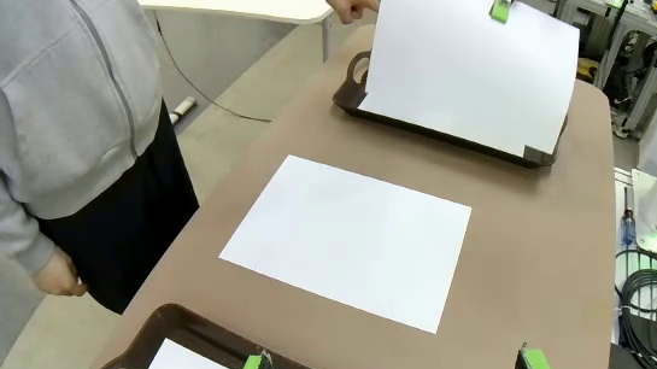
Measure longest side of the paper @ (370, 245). roughly 29.3 cm
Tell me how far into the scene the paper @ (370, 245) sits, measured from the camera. roughly 57.6 cm
